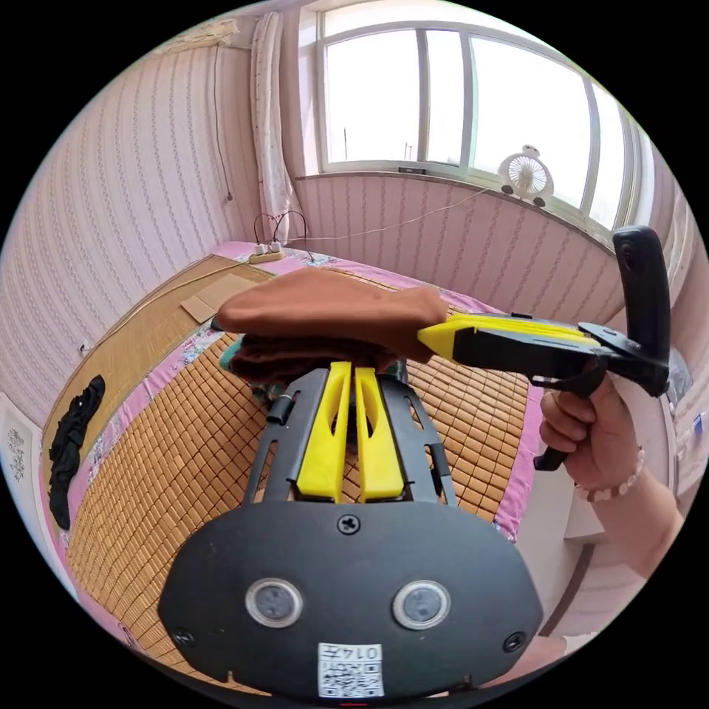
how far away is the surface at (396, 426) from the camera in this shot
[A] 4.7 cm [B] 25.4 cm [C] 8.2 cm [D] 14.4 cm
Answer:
[C]
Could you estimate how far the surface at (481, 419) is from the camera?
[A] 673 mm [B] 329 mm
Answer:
[B]
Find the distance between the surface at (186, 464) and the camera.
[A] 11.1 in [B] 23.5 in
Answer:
[A]
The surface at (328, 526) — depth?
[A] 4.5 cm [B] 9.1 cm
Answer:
[A]
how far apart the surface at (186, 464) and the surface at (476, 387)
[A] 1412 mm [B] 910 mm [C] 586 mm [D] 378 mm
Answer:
[C]
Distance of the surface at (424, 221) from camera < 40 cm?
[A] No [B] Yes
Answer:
[A]
